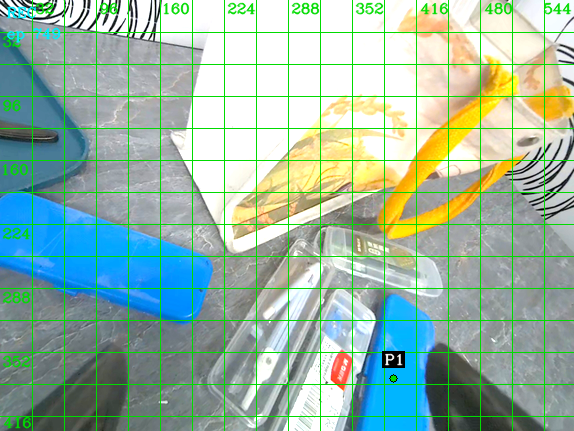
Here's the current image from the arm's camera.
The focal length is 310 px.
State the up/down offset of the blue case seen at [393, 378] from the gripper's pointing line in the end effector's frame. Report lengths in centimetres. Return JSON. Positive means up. {"up_cm": -15.1}
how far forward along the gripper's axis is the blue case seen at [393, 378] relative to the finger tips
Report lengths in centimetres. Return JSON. {"answer_cm": 8.7}
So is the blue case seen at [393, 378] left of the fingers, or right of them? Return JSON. {"answer": "right"}
